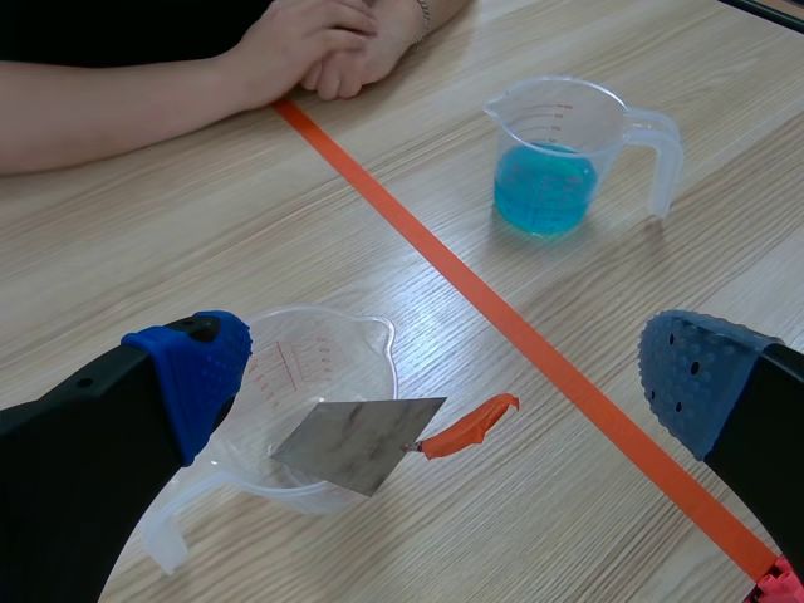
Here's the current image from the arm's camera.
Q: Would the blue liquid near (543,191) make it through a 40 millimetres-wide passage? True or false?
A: False
